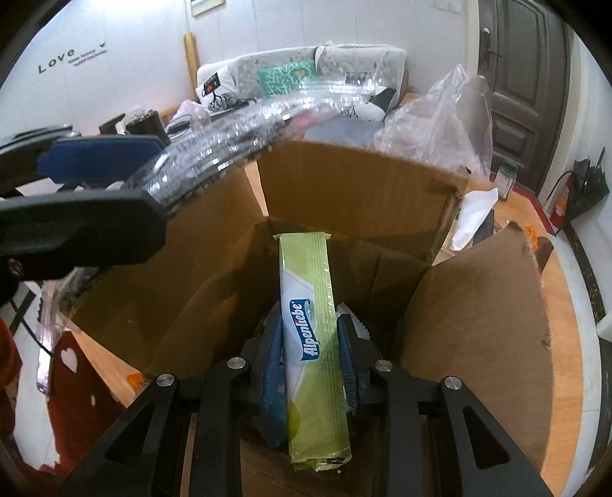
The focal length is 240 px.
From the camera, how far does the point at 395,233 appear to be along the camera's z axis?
14.7 cm

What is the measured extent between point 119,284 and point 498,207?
24.35 inches

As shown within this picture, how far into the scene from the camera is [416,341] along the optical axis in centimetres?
12.9

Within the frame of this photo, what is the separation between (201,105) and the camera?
1.513m

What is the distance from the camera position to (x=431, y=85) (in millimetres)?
1080

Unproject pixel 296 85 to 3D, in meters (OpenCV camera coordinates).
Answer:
(-0.056, -1.163, 1.243)

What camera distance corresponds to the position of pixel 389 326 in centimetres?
21.9

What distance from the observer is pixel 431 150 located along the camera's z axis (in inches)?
10.12

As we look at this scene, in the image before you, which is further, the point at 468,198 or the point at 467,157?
the point at 468,198

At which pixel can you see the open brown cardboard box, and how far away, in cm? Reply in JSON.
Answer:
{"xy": [356, 184], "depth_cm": 13.3}

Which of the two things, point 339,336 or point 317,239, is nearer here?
point 339,336

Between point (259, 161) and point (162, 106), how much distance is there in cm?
223.9

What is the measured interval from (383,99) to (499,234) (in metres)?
1.432

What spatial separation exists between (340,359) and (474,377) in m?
0.063

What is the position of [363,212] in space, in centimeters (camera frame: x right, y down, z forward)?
(3.8, -3.1, 14.7)

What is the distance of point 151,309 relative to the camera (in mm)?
111

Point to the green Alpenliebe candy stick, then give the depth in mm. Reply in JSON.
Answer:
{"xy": [312, 333], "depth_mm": 110}

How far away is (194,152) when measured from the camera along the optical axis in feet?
0.181

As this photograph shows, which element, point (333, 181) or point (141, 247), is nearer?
point (141, 247)
